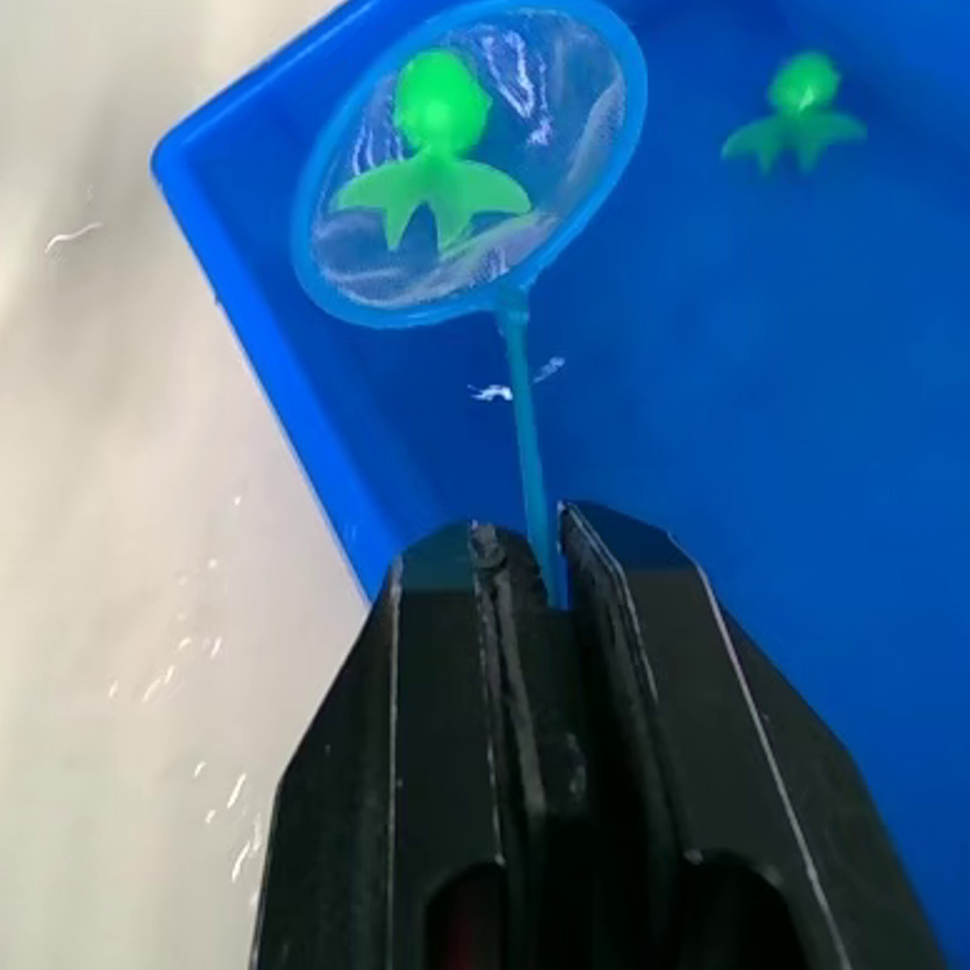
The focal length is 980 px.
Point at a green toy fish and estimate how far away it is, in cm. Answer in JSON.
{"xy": [443, 108], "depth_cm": 18.5}
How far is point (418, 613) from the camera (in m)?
0.070
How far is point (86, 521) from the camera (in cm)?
33.9
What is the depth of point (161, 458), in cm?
33.8
